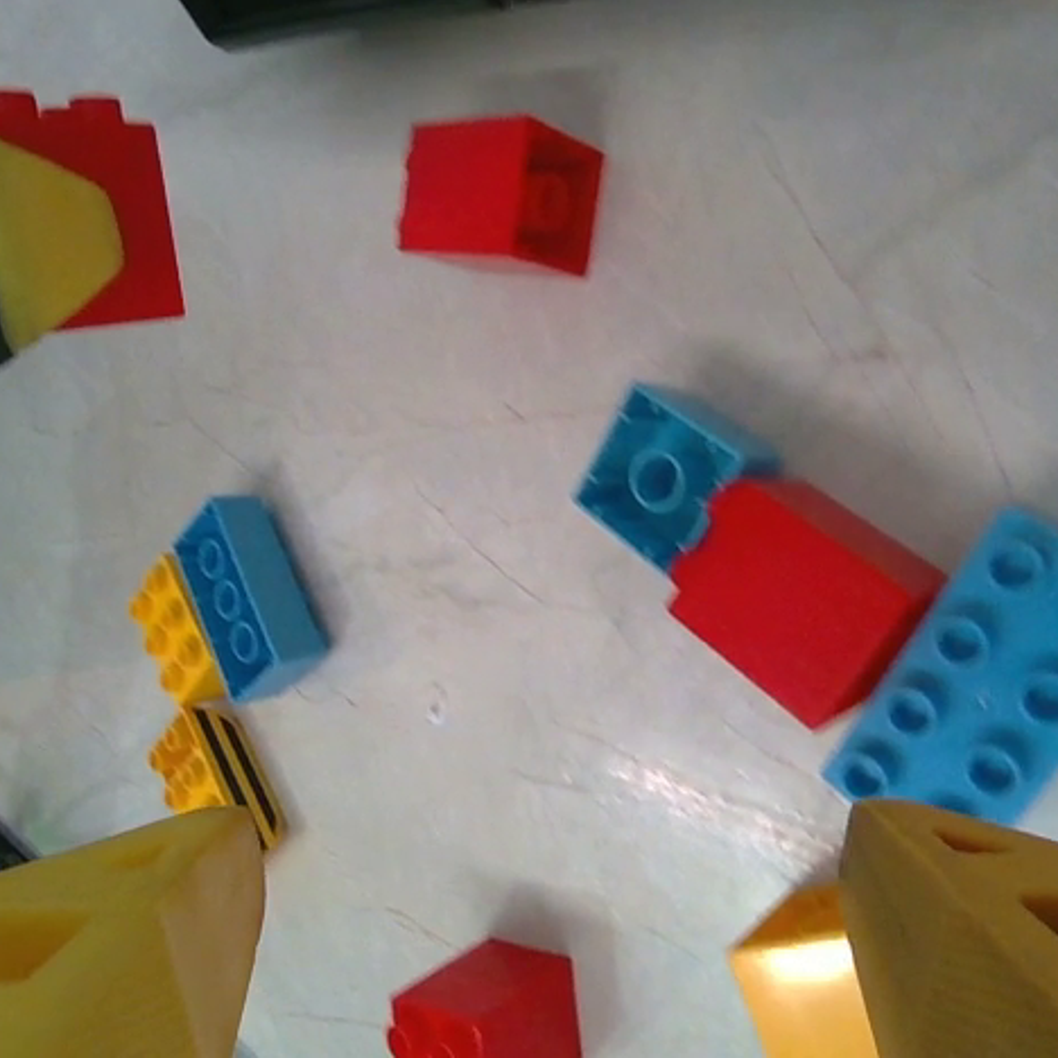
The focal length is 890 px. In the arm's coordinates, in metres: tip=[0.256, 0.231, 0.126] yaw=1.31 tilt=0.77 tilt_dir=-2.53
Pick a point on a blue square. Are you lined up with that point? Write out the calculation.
Blue square: at (663, 473)
Where the gripper would land if lowered vertically: (829, 709)
Error right in the picture: about -0.040 m
Error up in the picture: about 0.045 m
Picture right, in the arm's axes = (cos(yaw), sin(yaw)) = (cos(1.31), sin(1.31)) = (0.258, 0.966)
Picture up, in the arm's axes = (-sin(yaw), cos(yaw)) = (-0.966, 0.258)
Move = error right * picture right + error up * picture up = -0.040 * (0.258, 0.966) + 0.045 * (-0.966, 0.258) = (-0.054, -0.027) m
New position = tip + move = (0.256, 0.231) + (-0.054, -0.027) = (0.202, 0.204) m
Length of the move = sqrt((-0.054)^2 + (-0.027)^2) = 0.060 m
Lined up (within 0.02 m)? 0.060 >= 0.02, so no
